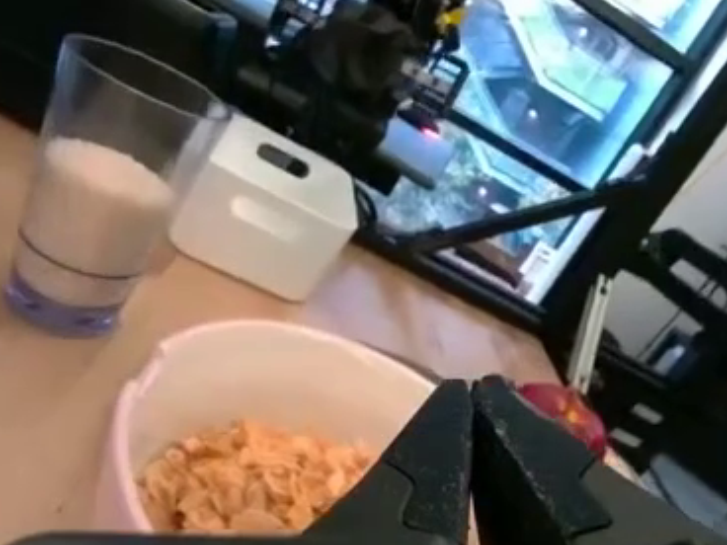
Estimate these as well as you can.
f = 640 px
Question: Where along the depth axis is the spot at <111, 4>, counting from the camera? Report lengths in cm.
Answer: 55.0 cm

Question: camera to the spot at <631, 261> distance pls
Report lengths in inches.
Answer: 31.4 in

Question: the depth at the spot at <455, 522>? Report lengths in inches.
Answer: 2.4 in

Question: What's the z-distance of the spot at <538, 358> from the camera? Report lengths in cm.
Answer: 76.5 cm

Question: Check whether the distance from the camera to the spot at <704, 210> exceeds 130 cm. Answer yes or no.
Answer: yes

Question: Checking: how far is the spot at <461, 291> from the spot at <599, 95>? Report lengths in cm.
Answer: 304.2 cm

